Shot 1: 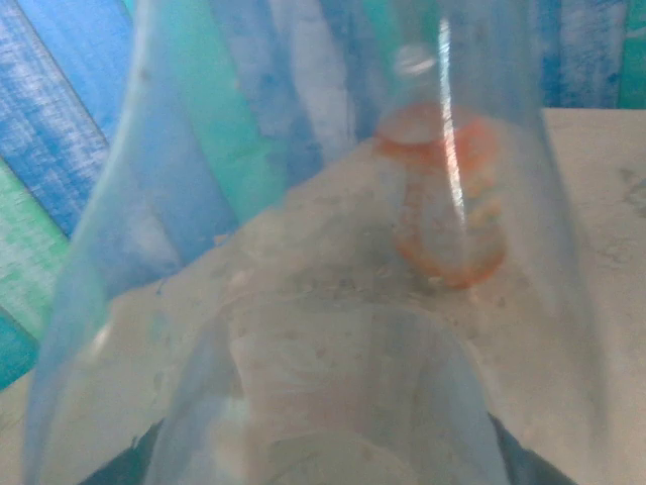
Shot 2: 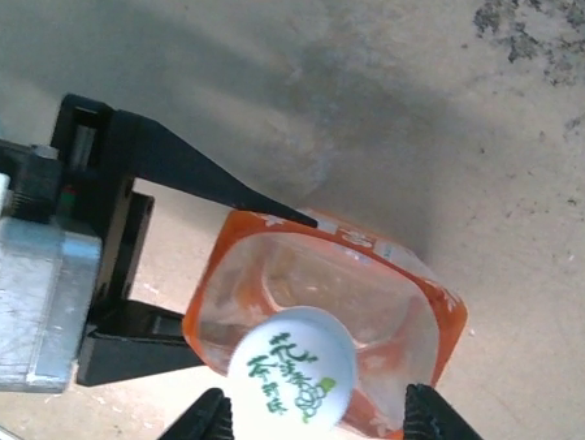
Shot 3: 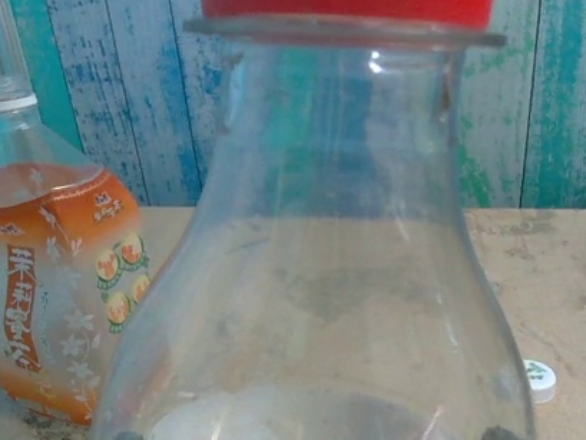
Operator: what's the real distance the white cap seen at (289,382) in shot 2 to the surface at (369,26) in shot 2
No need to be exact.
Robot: Estimated: 26 centimetres.
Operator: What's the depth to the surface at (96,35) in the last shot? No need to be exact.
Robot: It's roughly 71 centimetres from the lens.
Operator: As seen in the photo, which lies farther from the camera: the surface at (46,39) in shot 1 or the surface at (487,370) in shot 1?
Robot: The surface at (46,39) in shot 1.
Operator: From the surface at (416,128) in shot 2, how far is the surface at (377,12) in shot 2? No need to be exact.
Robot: Somewhere around 8 centimetres.
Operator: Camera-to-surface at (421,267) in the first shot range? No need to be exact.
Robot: About 37 centimetres.
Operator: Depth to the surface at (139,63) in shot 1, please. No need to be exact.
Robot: Estimated at 46 centimetres.
